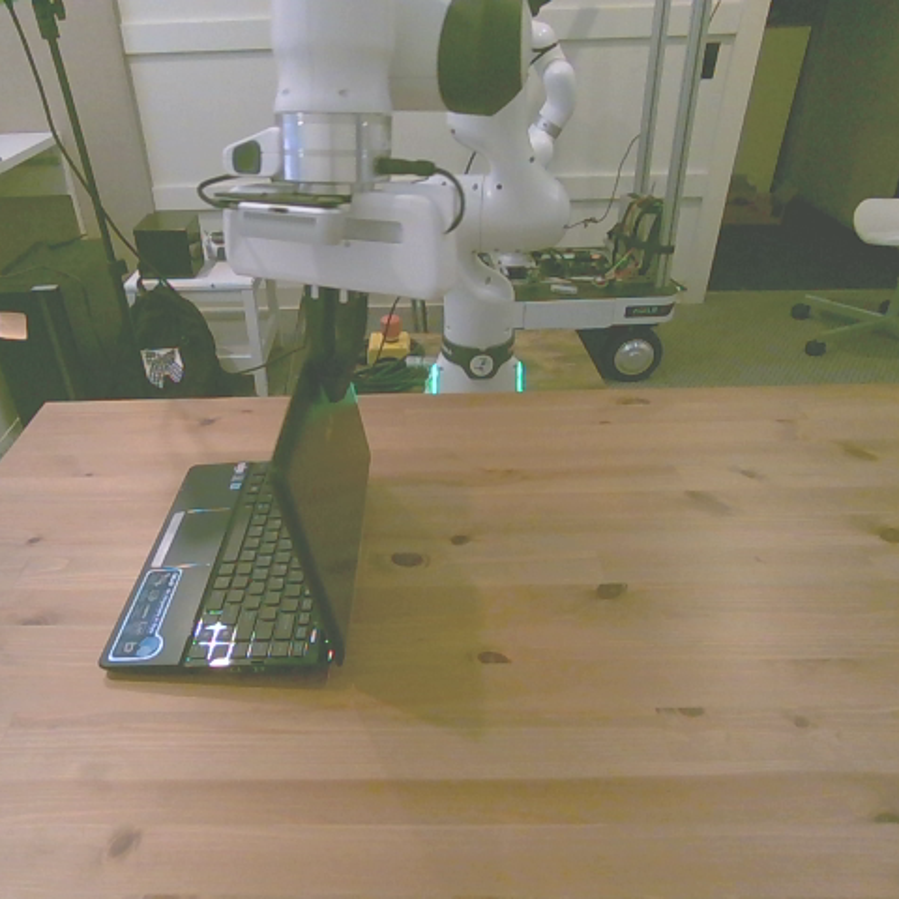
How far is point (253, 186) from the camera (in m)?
0.567
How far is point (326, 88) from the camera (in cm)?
49.8
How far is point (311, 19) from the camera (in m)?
0.479
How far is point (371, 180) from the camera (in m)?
0.528
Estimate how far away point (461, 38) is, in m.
0.529
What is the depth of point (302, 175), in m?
0.523
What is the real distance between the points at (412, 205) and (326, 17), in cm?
12.9
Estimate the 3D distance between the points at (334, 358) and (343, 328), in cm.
2.8
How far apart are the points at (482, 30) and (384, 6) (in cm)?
7.6
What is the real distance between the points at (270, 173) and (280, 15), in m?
0.101
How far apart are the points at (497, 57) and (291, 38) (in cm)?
15.1
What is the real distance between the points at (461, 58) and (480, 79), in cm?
2.0
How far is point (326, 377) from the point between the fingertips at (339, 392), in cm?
2.0
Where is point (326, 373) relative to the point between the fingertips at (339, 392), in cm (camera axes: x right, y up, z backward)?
-1.0, 1.5, 1.4
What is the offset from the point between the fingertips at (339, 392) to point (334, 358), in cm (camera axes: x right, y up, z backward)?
-0.4, 2.6, 2.4
